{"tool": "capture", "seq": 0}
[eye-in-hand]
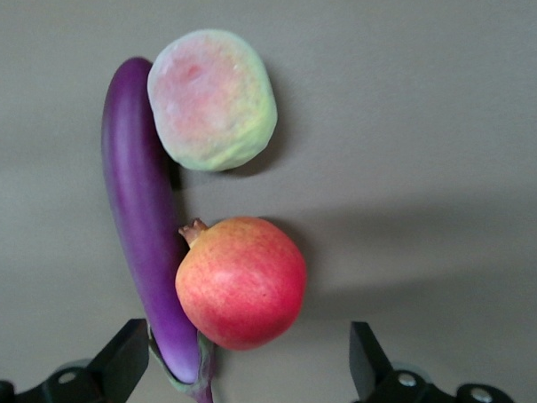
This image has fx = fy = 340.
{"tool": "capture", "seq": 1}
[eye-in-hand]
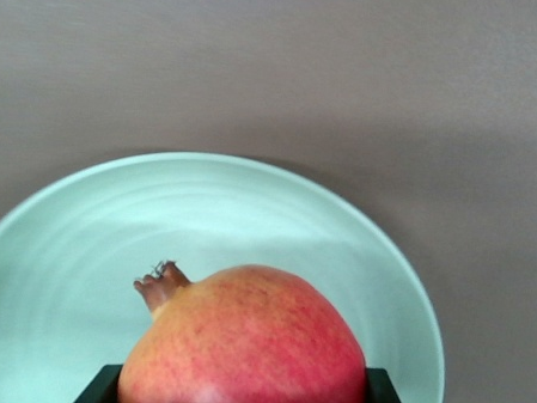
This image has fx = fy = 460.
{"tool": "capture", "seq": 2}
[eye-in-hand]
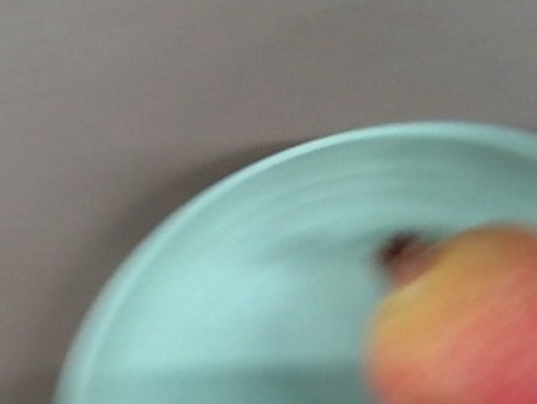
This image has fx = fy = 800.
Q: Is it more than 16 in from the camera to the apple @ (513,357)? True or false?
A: False.
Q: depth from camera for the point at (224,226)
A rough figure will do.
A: Roughly 10 in.
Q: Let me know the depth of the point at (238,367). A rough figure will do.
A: Roughly 11 in.
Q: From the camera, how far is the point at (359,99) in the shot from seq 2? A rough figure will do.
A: Roughly 11 in.
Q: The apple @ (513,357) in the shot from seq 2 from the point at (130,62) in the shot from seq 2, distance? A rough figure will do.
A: Roughly 6 in.
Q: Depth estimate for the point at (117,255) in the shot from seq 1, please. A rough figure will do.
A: Roughly 8 in.
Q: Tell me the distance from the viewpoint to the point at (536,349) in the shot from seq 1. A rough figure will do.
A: Roughly 9 in.
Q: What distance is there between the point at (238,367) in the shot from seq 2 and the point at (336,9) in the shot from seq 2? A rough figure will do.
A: Roughly 5 in.
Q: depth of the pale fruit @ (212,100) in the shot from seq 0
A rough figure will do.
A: Roughly 7 in.
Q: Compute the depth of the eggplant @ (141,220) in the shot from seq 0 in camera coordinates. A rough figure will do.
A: Roughly 9 in.
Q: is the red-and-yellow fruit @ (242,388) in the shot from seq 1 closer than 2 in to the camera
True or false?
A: False.
